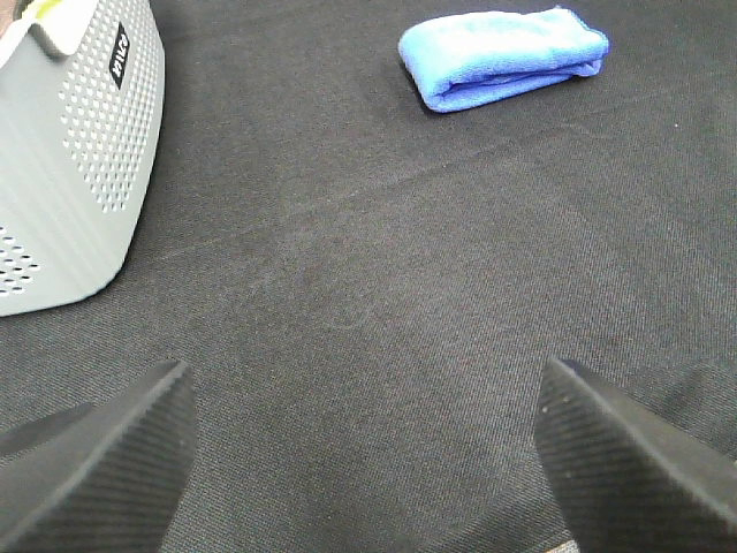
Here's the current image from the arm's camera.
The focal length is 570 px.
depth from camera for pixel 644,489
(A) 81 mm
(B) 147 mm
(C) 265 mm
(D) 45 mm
A
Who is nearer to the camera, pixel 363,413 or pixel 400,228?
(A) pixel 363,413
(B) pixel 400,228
A
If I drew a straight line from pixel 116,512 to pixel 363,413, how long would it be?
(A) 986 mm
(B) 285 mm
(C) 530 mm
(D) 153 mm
B
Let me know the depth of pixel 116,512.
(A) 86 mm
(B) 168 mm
A
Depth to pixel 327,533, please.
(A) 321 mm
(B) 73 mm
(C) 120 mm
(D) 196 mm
A
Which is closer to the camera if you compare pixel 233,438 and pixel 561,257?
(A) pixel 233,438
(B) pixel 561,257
A
